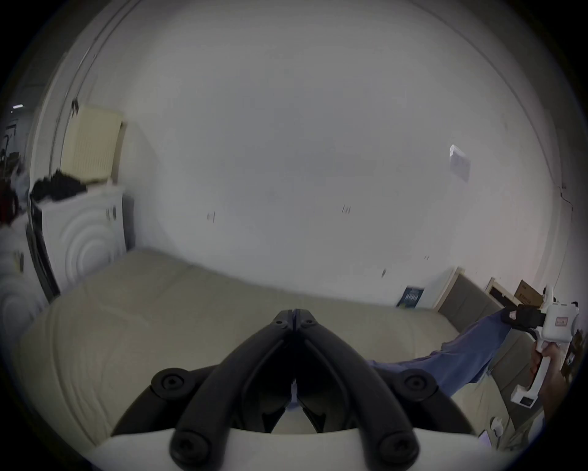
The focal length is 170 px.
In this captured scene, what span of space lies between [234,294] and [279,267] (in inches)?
8.14

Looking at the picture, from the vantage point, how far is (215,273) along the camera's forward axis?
26.18 inches

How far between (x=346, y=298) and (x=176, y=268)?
0.742 metres

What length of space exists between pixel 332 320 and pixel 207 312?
43.5cm

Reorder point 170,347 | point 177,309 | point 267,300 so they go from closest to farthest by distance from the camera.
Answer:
point 170,347
point 177,309
point 267,300

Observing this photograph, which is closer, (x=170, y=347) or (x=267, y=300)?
(x=170, y=347)

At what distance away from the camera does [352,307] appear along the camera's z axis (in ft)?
2.244

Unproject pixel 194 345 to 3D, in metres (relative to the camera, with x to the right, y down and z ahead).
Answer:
(-0.264, 0.287, 0.352)

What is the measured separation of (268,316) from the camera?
0.535 meters

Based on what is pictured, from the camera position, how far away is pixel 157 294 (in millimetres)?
450

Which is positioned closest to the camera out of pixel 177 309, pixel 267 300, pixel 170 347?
pixel 170 347

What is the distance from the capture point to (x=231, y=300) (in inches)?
21.86

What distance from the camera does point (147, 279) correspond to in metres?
0.483

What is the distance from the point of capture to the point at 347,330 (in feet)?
1.794

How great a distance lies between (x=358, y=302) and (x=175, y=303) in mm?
734

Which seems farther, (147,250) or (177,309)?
(147,250)

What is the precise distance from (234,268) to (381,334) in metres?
0.655

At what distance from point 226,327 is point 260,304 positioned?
0.159 metres

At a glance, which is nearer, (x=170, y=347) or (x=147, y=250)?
(x=170, y=347)

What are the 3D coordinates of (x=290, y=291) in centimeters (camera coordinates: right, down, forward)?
(-1.4, 23.0, 69.8)

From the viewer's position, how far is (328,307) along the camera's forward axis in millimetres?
651

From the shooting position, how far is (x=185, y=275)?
1.933ft

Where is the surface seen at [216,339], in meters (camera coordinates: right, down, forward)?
(-0.214, 0.285, 0.395)
